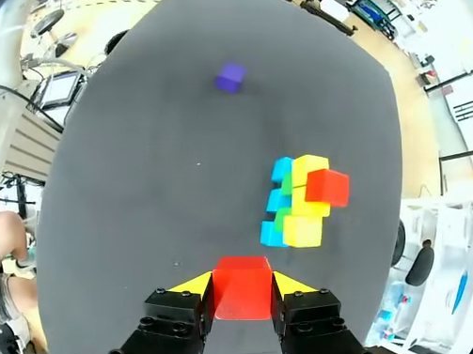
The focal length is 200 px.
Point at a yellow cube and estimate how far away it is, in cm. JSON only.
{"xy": [303, 232], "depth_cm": 18.1}
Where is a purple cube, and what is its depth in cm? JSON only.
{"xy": [229, 78], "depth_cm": 23.2}
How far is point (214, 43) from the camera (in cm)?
25.6
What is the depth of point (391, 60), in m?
1.555
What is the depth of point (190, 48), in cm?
24.2
